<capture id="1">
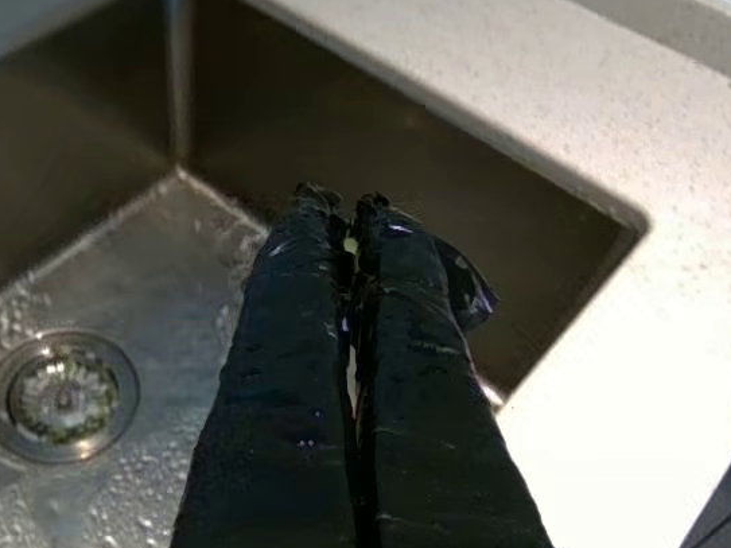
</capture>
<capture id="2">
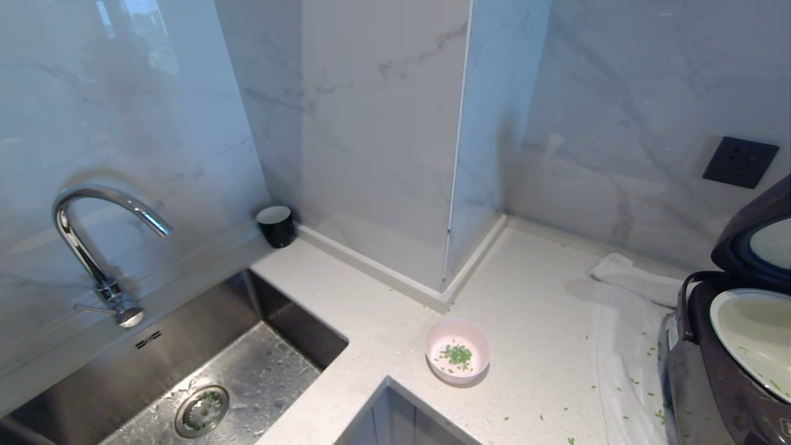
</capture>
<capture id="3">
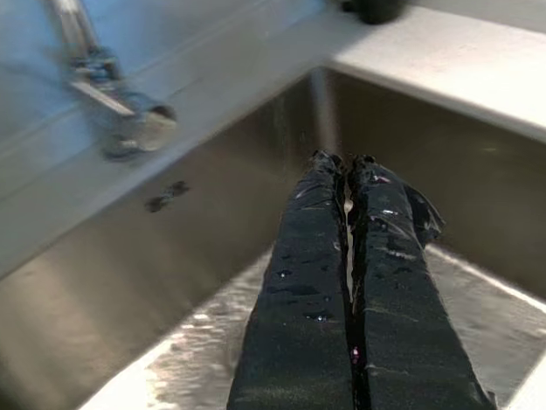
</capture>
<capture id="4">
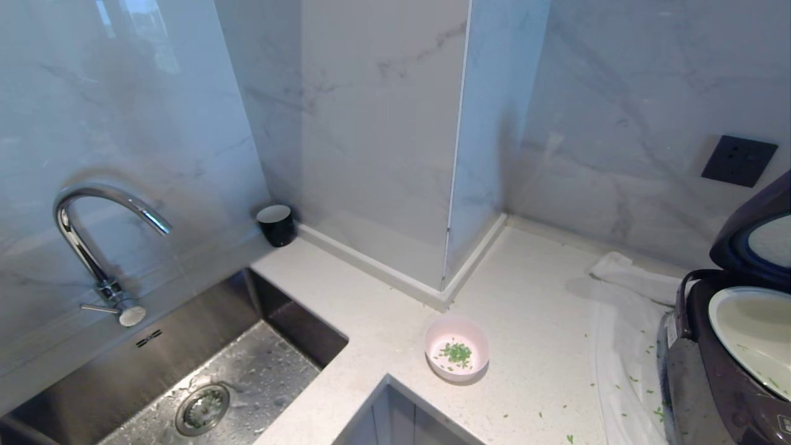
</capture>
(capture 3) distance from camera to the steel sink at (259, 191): 69.7 centimeters.
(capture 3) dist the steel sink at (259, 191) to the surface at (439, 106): 23.2 centimeters.
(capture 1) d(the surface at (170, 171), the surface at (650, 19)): 40.7 centimeters.
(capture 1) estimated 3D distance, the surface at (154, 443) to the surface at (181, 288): 14.2 centimeters.
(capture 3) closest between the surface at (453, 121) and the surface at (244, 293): The surface at (453, 121).
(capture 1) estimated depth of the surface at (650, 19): 65.5 centimeters.
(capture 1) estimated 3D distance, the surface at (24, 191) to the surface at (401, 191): 28.4 centimeters.
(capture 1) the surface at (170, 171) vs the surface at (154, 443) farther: The surface at (170, 171).
